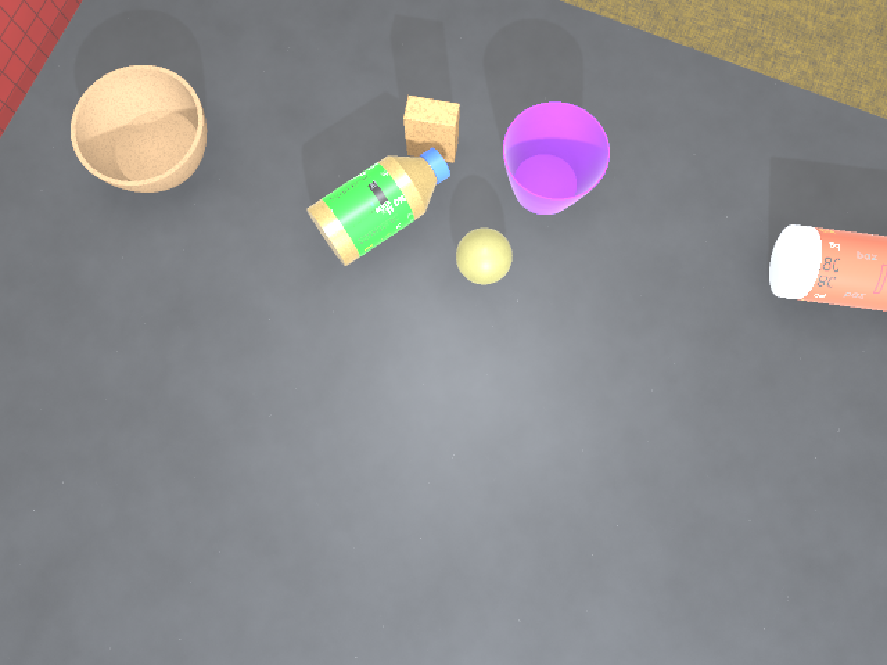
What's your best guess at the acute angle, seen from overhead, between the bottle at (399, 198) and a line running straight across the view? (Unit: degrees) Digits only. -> 36
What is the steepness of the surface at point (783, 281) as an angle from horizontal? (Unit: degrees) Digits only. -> 90
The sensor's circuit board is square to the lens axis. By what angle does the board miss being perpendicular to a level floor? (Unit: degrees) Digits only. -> 78
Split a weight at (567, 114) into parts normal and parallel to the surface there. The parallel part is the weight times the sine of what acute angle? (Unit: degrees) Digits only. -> 80
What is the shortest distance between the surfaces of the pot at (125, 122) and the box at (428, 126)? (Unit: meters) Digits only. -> 0.178
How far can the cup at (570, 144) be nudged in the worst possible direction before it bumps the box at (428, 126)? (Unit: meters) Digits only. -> 0.043
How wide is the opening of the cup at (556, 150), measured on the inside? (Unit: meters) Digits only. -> 0.087
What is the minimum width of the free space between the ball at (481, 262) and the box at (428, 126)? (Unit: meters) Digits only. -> 0.079
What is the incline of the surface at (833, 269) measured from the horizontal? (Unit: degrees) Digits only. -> 24
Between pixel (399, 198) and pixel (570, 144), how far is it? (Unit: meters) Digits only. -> 0.168
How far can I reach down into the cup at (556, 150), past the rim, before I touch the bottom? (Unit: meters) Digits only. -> 0.067
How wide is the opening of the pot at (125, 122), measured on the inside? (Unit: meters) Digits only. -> 0.108
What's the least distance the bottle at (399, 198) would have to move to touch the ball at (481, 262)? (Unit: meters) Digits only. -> 0.041
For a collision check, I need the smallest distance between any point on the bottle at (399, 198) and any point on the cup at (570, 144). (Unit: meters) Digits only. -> 0.050
